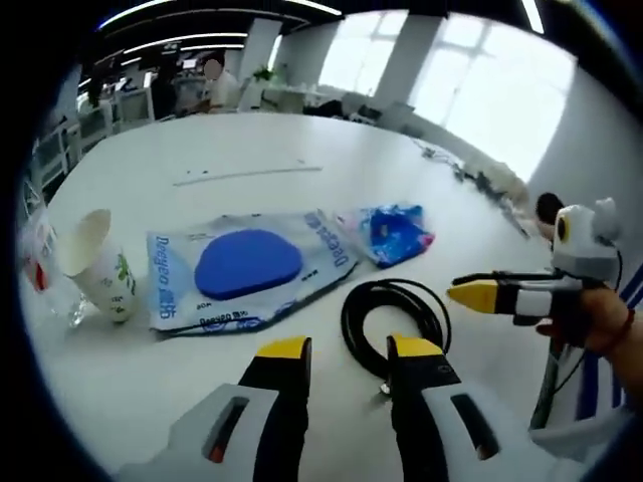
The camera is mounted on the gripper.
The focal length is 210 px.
Operator: How far from the camera would you say the white table @ 251,150 is?
Robot: 40.8cm
Operator: How far from the camera would you say the blue snack bag @ 394,231 is?
Robot: 30.0cm
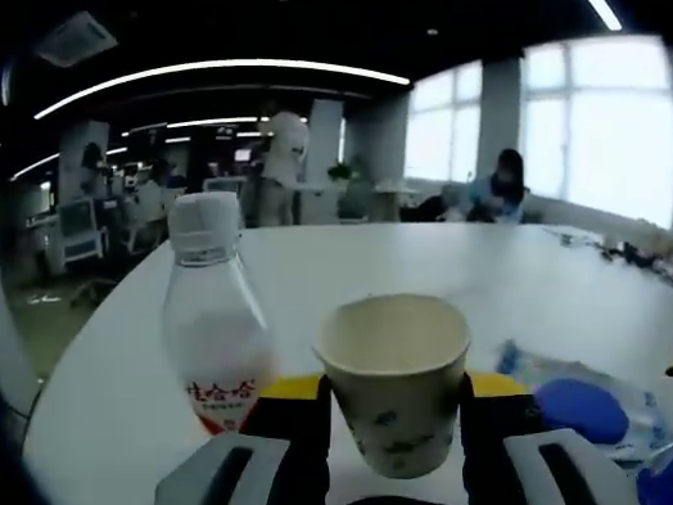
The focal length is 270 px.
Operator: How far from the camera would you say the paper cup @ 394,382 is?
Robot: 7.9cm
Operator: How far from the camera would you say pixel 263,143 is?
Robot: 223.8cm
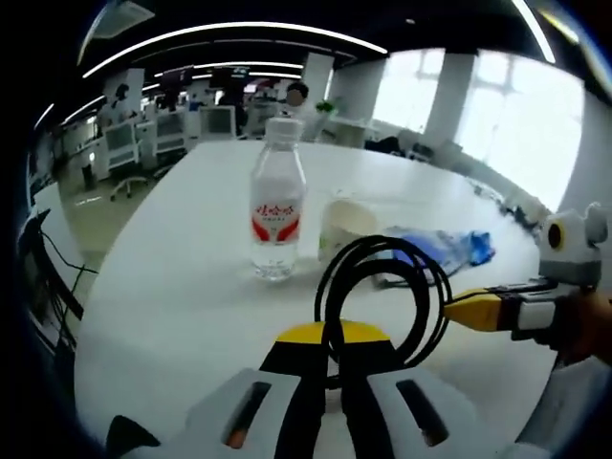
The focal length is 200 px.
Operator: How far from the camera would you say the blue plastic packet @ 437,250 is?
Robot: 34.2cm
Operator: How far from the camera would you say the round white table @ 163,276 is?
Robot: 19.7cm
